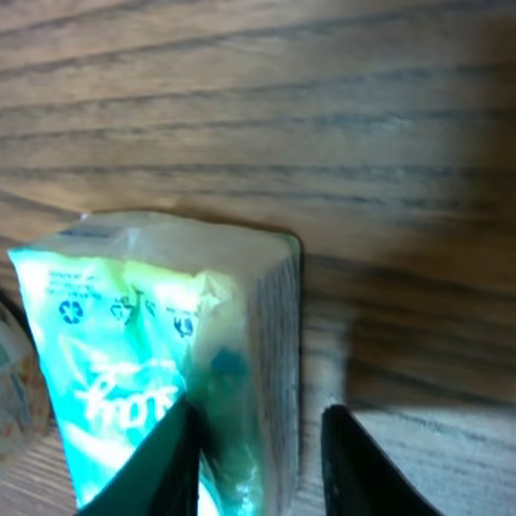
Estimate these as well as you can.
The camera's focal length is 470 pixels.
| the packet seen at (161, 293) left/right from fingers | 2 cm to the left |
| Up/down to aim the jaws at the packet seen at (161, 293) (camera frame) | Up |
